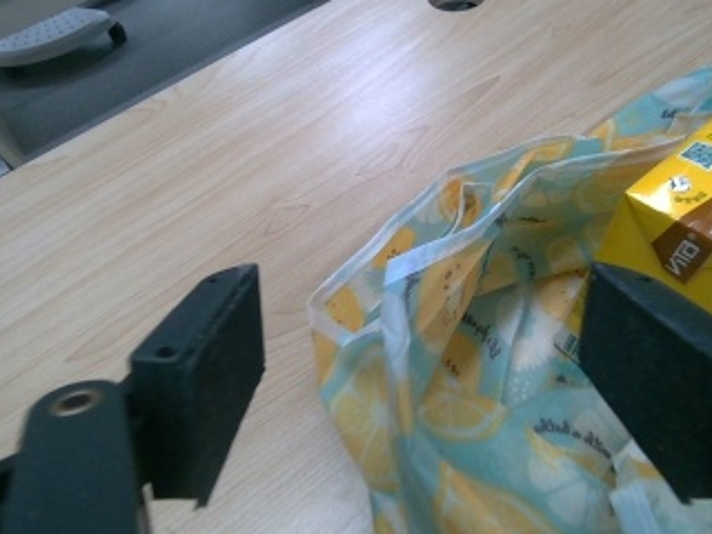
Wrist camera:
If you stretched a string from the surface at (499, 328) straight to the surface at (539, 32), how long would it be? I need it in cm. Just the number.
26.0
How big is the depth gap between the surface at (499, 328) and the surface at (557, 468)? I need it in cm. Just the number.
6.5
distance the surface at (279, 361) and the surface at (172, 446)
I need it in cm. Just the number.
17.4
